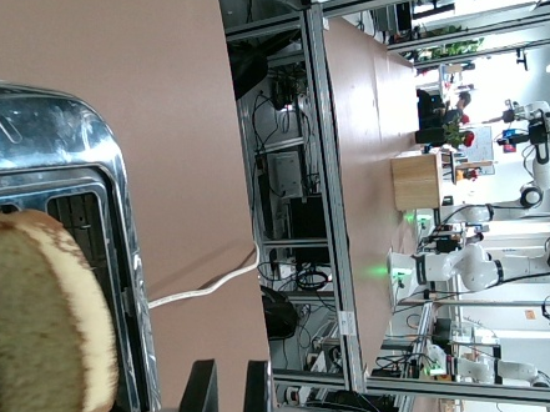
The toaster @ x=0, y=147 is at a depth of 21.1cm.
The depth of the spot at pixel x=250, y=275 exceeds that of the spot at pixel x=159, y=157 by 21.8cm.
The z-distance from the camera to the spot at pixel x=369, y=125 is 193.0cm.
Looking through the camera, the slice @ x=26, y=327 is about 19.9cm away.
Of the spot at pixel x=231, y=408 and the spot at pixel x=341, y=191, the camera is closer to the spot at pixel x=231, y=408.
